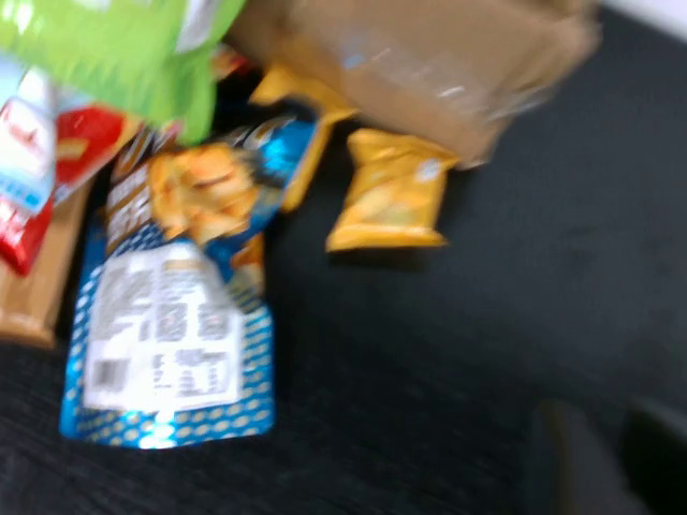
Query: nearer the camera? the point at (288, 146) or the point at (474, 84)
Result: point at (474, 84)
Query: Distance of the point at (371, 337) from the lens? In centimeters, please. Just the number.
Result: 42.5
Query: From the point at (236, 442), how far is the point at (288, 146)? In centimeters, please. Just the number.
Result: 18.7
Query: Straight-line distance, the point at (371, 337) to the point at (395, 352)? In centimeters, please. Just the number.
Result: 1.8
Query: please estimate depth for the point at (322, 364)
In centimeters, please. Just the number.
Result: 41.7
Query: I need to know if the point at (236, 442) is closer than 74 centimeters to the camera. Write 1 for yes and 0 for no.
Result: 1
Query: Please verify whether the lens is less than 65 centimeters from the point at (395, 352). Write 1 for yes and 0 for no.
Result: 1
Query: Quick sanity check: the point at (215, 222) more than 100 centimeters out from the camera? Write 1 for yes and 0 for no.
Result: 0
